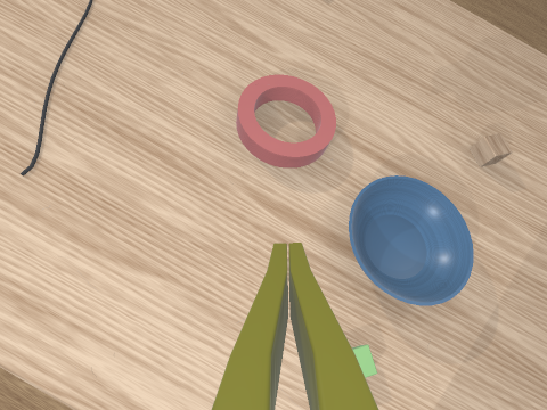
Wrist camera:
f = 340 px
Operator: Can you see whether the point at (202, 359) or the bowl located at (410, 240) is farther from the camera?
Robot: It's the bowl located at (410, 240).
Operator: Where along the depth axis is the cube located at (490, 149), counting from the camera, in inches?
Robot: Around 16 in.
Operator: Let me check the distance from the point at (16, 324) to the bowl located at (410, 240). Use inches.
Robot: Straight line: 14 in.
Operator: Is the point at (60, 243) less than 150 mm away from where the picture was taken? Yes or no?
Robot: no
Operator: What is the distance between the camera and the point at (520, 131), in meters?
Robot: That's 0.47 m.
